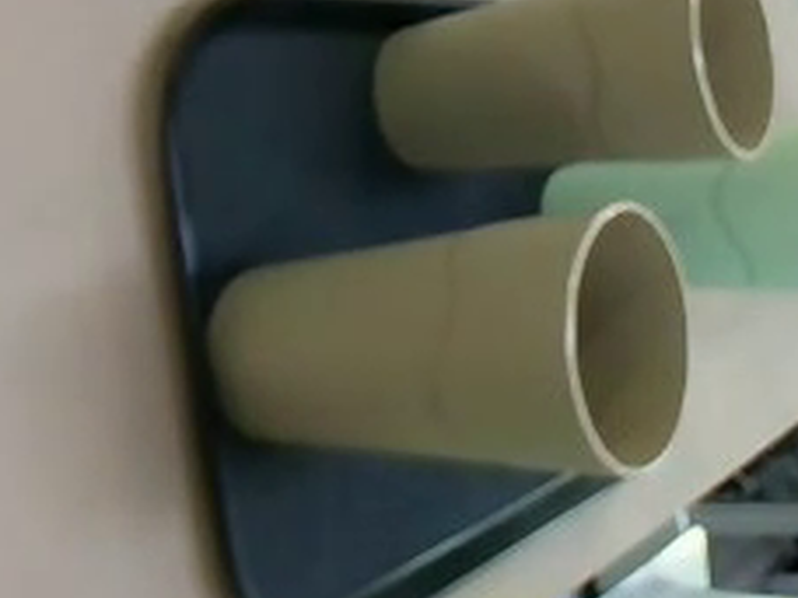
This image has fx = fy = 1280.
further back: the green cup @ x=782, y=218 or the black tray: green cup
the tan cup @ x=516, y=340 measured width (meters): 0.071
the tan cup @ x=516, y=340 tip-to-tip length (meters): 0.167
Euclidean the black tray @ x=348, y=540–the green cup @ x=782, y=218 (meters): 0.253
